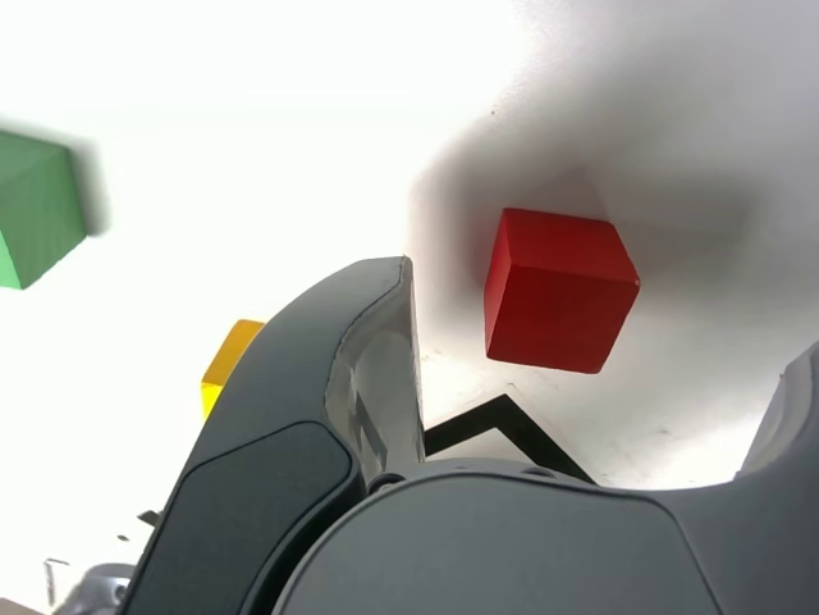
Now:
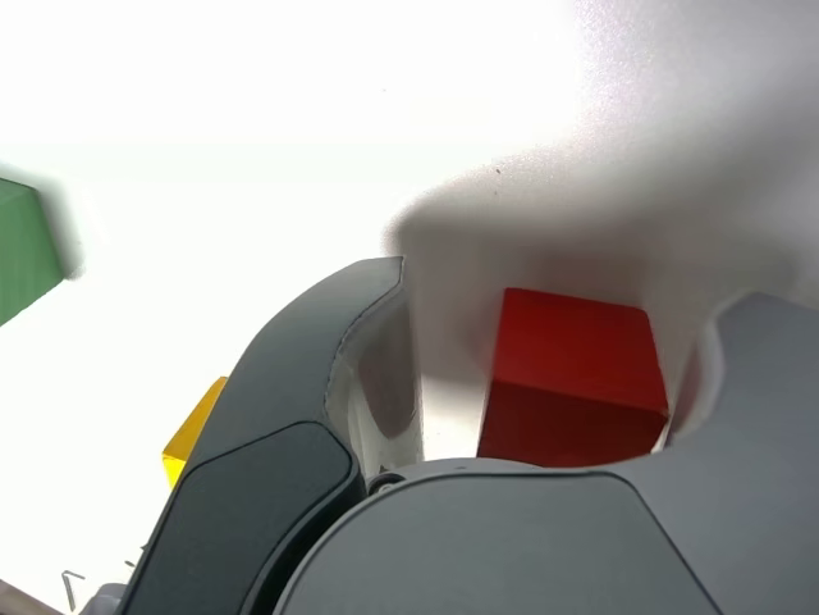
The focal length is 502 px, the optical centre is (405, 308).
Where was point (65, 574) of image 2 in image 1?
[48, 562]
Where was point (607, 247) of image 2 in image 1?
[579, 171]
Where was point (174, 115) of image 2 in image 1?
[216, 73]
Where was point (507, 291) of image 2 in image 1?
[505, 210]
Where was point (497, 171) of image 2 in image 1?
[492, 112]
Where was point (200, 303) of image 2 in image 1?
[225, 249]
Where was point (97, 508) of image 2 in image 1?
[96, 480]
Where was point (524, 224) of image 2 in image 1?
[514, 155]
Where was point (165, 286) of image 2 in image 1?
[192, 235]
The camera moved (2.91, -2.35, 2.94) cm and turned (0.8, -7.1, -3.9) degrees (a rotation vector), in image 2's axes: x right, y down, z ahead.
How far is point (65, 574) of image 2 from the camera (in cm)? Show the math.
In image 1: (48, 562)
Lens distortion: small
Corrected for the turn = (48, 562) rotated by (-0.8, 7.1, 3.9) degrees = (118, 530)
Shift in x = 118 - 65 = 53 px
Pixels from centre = 118 - 405 = -287 px
Depth = (focal length * move right - pixels from centre * move ahead) / shift = (502 * 2.91 - (-287) * 2.94) / 53 = (1460.82 - (-843.78)) / 53 = 2304.6 / 53 = 43.5 cm
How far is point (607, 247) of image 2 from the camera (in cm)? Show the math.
In image 1: (579, 171)
Lens distortion: small
Corrected for the turn = (579, 171) rotated by (-0.8, 7.1, 3.9) degrees = (661, 186)
Shift in y = 186 - 247 = -61 px
Pixels from centre = 186 - 308 = -122 px
Depth = (focal length * move down - pixels from centre * move ahead) / shift = (502 * (-2.35) - (-122) * 2.94) / (-61) = (-1179.7 - (-358.68)) / (-61) = -821.02 / (-61) = 13.5 cm
